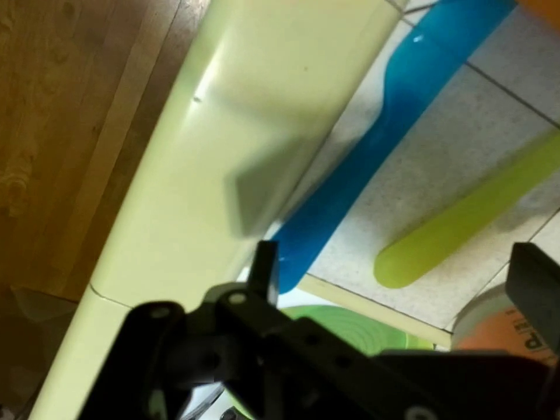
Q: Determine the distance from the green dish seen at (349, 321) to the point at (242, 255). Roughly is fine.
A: Approx. 22 cm.
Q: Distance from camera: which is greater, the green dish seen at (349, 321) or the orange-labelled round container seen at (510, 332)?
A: The green dish.
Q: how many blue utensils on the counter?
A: There is one blue utensil.
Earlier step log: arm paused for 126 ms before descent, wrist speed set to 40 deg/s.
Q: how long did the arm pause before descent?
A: It paused for 126 ms.
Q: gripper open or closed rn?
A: Open
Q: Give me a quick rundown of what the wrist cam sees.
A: The camera is over a tiled counter with a pale yellow edge, with a wood floor off to the left. Long plastic-looking utensils in blue and yellow-green lie on the tiles. A green round item and part of a container with an orange label show near the black gripper at the bottom.
